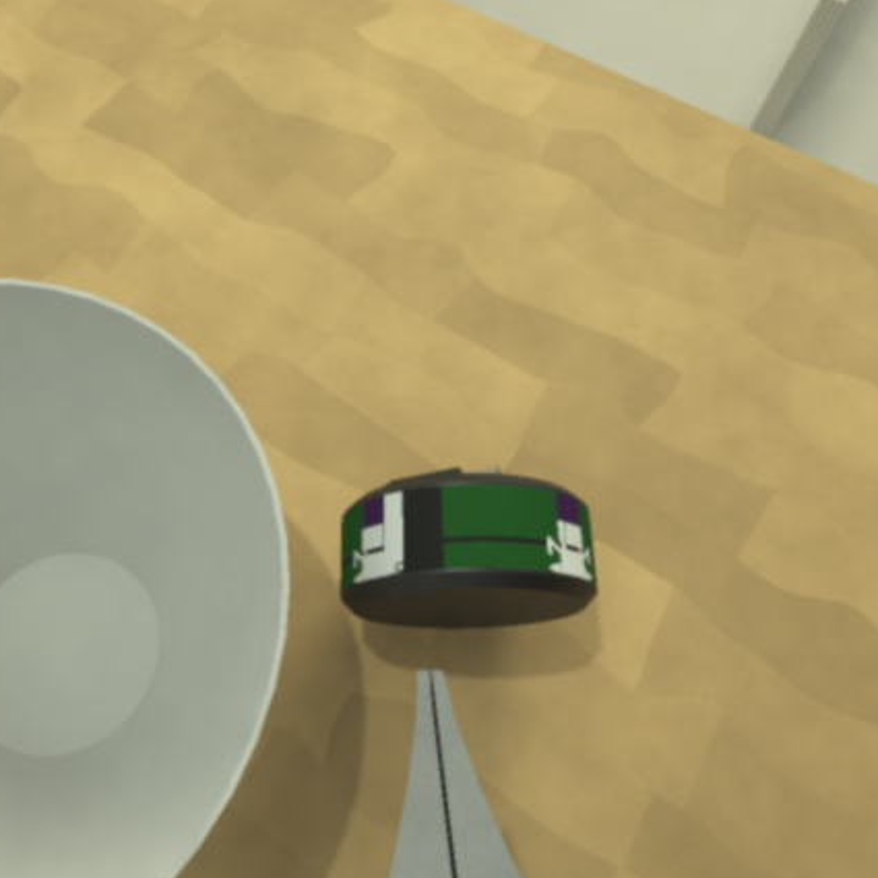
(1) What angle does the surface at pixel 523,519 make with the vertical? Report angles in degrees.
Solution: 70°
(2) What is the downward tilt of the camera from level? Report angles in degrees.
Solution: 68°
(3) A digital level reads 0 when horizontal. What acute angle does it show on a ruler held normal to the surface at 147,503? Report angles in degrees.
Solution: 34°
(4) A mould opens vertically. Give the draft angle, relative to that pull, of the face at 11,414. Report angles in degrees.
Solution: 32°
